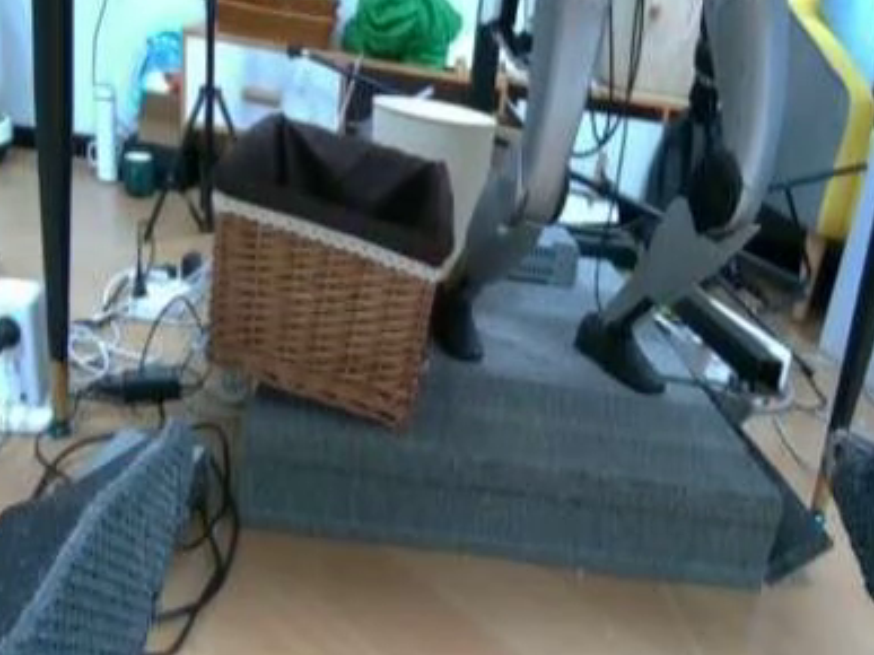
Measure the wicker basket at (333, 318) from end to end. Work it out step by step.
True span ≈ 28.6 cm
Edge pixels: (215, 278), (424, 349)
Span in pixels = sqrt((424 - 215)^2 + (349 - 278)^2) = 221 px
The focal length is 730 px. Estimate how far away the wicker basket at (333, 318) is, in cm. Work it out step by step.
Distance from the camera = focal length * true span / span in pixels = 730 * 28.6 / 221 = 94.5 cm
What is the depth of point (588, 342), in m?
1.344
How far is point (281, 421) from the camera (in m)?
0.982
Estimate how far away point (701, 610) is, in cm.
99.6
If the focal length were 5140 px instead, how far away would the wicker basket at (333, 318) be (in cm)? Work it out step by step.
Distance from the camera = focal length * true span / span in pixels = 5140 * 28.6 / 221 = 665.2 cm
